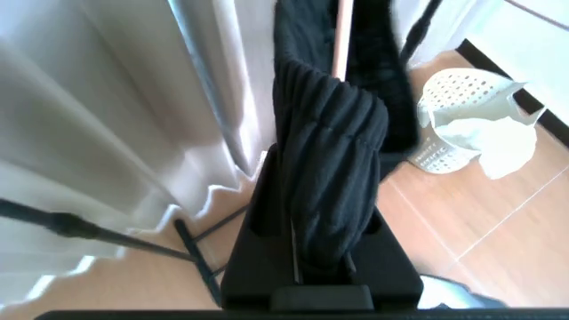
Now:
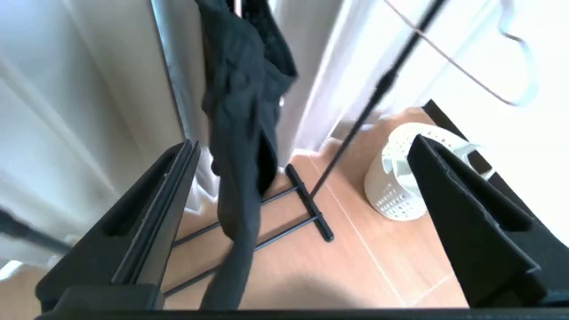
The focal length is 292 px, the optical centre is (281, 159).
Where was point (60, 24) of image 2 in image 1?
[85, 34]
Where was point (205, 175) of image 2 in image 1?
[238, 154]
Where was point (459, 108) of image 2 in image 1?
[499, 43]
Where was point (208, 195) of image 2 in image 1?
[244, 174]
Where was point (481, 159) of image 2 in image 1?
[530, 98]
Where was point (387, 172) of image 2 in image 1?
[423, 125]
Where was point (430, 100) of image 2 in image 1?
[465, 40]
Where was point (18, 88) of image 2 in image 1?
[61, 104]
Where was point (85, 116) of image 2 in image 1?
[123, 118]
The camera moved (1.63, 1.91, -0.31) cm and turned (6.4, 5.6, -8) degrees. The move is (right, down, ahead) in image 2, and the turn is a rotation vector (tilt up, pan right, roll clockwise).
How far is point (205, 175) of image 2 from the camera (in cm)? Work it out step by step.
In image 1: (238, 154)
Lens distortion: small
Corrected for the turn = (238, 154) rotated by (-6.4, -5.6, 8) degrees = (207, 179)
Shift in y = 179 − 175 = 4 px, too small to triangulate
Depth by eye ≈ 105.1 cm
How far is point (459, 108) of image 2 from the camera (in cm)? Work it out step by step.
In image 1: (499, 43)
Lens distortion: small
Corrected for the turn = (499, 43) rotated by (-6.4, -5.6, 8) degrees = (462, 112)
Shift in y = 112 − 108 = 4 px, too small to triangulate
Depth by eye ≈ 156.6 cm
